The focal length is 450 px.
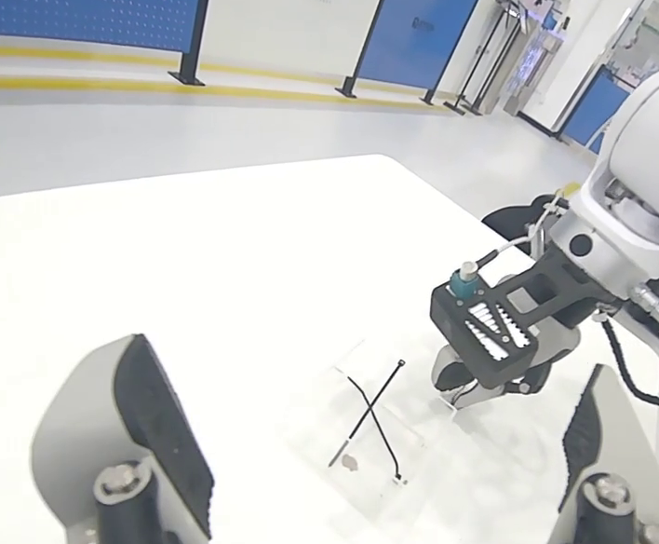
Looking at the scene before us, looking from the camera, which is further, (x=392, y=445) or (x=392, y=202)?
(x=392, y=202)

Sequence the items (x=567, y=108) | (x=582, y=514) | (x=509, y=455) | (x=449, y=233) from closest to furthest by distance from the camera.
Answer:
(x=582, y=514) → (x=509, y=455) → (x=449, y=233) → (x=567, y=108)

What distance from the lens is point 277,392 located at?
324 mm

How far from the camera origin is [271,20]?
2.773 metres

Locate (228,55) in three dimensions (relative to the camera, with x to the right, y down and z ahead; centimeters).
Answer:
(-55.5, -118.6, 271.0)

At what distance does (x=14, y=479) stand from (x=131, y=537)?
20.7 cm

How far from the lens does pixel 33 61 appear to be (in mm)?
2019

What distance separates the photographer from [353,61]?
3449mm

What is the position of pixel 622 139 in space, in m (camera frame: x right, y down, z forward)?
(0.184, -0.085, 0.277)

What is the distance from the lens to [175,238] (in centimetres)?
43.1

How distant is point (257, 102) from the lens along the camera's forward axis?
9.045ft

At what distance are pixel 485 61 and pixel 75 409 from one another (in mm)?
5310

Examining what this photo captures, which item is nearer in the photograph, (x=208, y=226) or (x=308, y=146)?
(x=208, y=226)

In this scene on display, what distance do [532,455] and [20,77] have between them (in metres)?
2.239

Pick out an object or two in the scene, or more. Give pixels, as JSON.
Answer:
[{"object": "crossed zip ties", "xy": [370, 407]}]

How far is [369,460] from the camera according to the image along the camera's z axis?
0.987 feet

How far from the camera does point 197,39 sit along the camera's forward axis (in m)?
2.473

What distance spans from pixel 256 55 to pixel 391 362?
9.283ft
